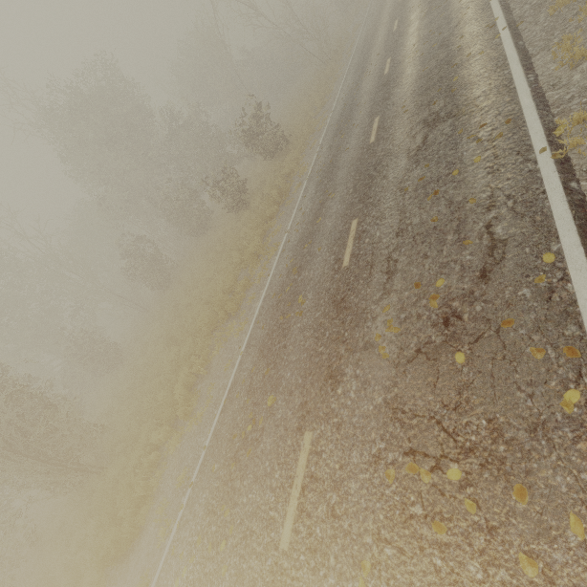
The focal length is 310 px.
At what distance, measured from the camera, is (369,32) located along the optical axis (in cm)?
1929

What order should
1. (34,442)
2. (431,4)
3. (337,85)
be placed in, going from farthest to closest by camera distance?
1. (337,85)
2. (431,4)
3. (34,442)

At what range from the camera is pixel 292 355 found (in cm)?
647

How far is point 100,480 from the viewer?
11.1 metres

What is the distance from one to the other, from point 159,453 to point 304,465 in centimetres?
668

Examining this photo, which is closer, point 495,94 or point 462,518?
point 462,518

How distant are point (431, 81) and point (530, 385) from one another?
895cm

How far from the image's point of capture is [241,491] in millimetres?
5395

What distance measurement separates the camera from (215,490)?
603 cm

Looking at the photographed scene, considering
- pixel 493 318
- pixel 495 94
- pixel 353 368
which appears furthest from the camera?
pixel 495 94

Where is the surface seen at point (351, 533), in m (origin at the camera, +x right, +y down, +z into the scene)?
(0.68, 2.82, 3.60)

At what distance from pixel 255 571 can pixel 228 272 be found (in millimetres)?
10740

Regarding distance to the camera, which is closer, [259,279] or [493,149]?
[493,149]

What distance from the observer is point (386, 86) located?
36.5 ft

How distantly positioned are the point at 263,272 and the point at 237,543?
25.4 feet

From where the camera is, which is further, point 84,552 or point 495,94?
point 84,552

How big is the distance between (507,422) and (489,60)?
8146mm

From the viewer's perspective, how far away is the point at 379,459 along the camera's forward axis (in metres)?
3.83

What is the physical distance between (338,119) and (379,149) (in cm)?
644

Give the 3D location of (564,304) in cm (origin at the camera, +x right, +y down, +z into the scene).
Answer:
(293, 12, 331)

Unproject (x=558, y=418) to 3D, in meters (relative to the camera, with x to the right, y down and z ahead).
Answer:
(2.46, 1.16, 2.84)

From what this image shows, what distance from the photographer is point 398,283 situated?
17.2 ft

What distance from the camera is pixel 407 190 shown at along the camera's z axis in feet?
21.4
